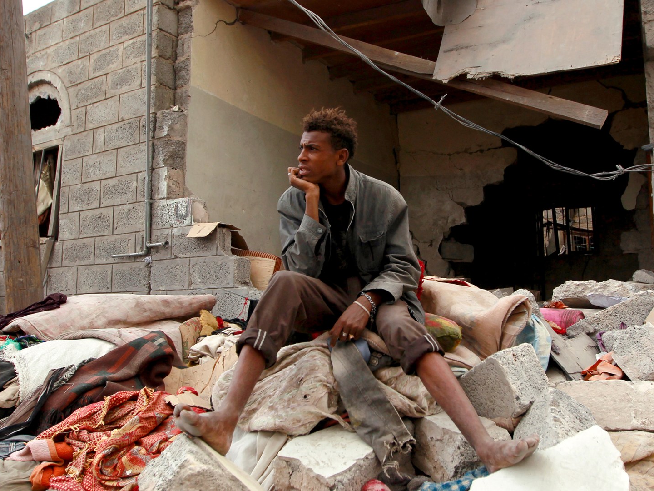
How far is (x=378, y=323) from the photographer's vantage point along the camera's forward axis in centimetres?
224

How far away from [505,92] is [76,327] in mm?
4402

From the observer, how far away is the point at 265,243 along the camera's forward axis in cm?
670

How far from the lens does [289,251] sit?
97.5 inches

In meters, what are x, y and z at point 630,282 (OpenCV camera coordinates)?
(3.14, 0.38, 5.36)

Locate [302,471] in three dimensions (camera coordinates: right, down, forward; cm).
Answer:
(-9, 80, 187)

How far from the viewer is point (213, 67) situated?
6.09 m

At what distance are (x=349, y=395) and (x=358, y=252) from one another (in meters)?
0.68

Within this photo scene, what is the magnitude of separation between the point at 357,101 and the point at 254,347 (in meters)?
7.12

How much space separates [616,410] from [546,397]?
1.97 ft

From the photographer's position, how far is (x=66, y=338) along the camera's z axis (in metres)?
3.65

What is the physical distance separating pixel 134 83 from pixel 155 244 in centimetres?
188

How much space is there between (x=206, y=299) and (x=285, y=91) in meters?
3.36

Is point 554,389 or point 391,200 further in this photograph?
point 391,200

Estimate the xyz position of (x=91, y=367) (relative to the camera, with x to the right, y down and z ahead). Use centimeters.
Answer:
(-138, 71, 313)

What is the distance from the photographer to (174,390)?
3357 mm

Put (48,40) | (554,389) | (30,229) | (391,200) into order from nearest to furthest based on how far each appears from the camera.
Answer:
1. (554,389)
2. (391,200)
3. (30,229)
4. (48,40)

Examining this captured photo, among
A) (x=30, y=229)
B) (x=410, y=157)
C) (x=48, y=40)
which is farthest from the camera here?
(x=410, y=157)

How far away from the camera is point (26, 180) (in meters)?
4.70

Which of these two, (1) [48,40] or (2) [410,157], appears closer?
(1) [48,40]

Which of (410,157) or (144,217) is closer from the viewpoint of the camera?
(144,217)

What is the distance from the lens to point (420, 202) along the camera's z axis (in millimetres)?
9328

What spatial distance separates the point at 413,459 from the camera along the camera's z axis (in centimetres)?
220
